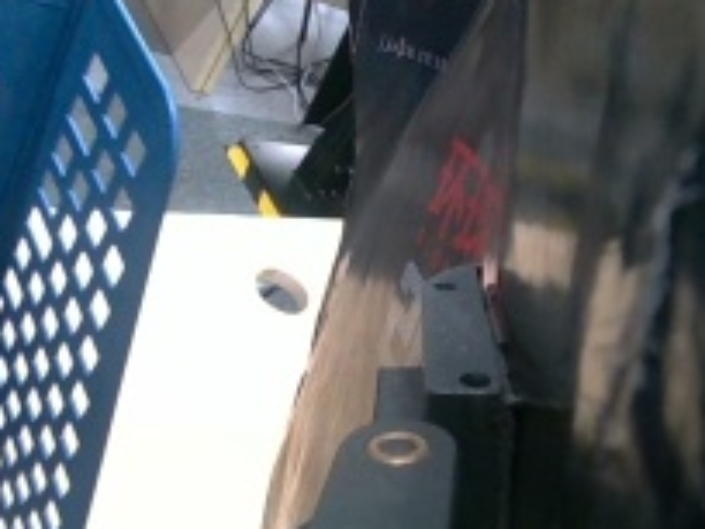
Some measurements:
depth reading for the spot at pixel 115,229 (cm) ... 25.5
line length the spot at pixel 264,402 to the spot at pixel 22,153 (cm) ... 28.4
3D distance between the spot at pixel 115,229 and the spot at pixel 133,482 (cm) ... 24.2
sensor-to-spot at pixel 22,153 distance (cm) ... 30.3
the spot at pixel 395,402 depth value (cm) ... 8.7
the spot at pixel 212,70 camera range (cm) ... 193.4
